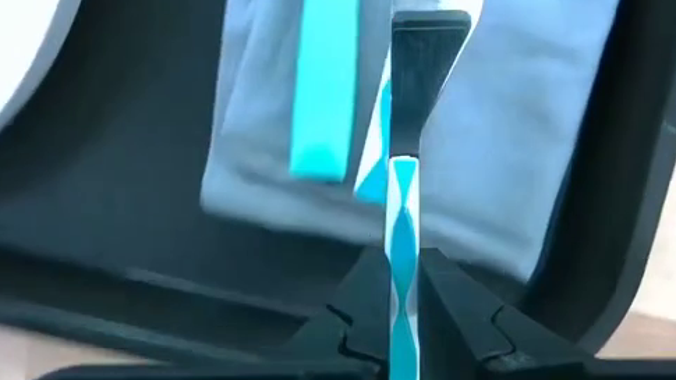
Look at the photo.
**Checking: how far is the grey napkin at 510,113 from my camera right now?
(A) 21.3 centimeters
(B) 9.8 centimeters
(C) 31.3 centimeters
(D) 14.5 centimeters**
D

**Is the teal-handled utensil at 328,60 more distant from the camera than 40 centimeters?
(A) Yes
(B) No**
B

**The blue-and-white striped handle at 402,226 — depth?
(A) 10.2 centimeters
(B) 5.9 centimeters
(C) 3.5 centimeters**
A

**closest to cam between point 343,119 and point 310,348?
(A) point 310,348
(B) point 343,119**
A

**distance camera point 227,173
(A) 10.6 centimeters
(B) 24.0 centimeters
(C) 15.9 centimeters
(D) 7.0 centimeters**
C

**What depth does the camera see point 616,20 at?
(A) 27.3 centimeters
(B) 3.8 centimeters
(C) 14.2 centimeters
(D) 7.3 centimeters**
C

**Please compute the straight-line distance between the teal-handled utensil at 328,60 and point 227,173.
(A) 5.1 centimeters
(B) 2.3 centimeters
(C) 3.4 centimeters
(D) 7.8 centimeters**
A

